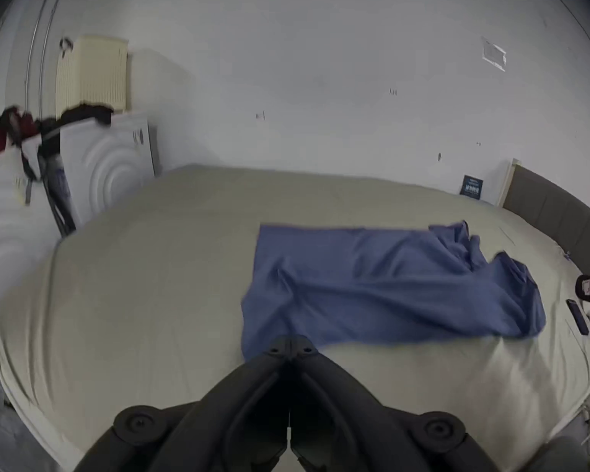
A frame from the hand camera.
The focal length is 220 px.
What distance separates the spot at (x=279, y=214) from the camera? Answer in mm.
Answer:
About 562 millimetres from the camera.
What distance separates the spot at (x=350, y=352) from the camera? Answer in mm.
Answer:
About 245 millimetres from the camera.
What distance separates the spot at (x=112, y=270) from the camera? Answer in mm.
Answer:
About 327 millimetres from the camera.
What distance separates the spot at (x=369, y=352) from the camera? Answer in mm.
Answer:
About 245 millimetres from the camera.
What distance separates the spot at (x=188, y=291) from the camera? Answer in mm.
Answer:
About 314 millimetres from the camera.
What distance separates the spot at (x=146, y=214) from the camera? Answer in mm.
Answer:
About 525 millimetres from the camera.
